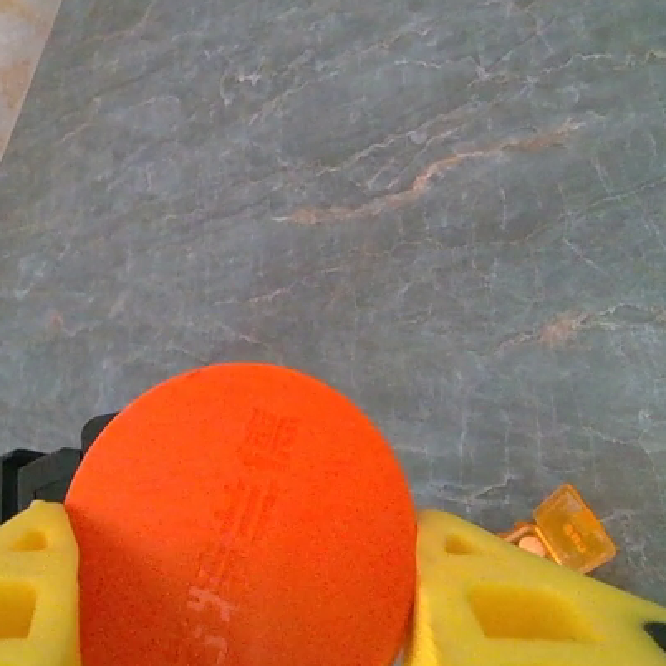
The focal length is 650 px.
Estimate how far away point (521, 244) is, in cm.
32.4
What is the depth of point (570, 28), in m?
0.336
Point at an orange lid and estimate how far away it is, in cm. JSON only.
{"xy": [239, 507], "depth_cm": 8.7}
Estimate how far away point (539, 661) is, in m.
0.061
